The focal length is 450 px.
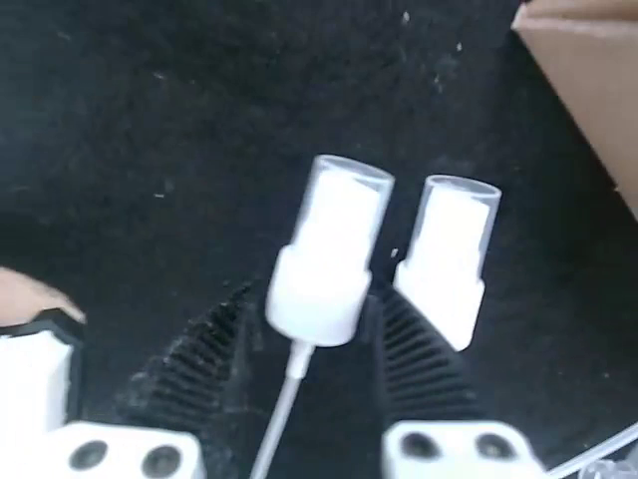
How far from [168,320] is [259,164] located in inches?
2.36

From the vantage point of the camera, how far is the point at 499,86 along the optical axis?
107 mm

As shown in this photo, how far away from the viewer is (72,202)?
12.6 cm

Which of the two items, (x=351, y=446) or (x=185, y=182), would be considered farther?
(x=351, y=446)

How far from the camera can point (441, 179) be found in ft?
0.38

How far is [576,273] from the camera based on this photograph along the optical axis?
0.421 ft

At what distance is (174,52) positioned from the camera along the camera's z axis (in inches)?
4.21

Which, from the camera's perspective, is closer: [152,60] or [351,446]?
[152,60]

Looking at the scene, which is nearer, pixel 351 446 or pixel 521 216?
pixel 521 216

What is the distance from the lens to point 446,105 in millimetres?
109

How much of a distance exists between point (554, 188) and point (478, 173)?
2.0 cm

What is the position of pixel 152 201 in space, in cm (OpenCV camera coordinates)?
(-4.4, -0.9, 12.4)

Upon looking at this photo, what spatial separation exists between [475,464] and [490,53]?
85mm

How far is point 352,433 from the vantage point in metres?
0.16

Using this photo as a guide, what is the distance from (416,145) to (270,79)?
0.129ft

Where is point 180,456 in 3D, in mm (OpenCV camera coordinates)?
(-21, 36, 74)

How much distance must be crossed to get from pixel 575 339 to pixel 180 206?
123 mm

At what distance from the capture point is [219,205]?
124 mm

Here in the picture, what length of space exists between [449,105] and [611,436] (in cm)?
13.0

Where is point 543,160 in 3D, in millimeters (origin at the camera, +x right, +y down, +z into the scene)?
(58, -19, 114)

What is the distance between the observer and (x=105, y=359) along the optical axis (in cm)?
15.0
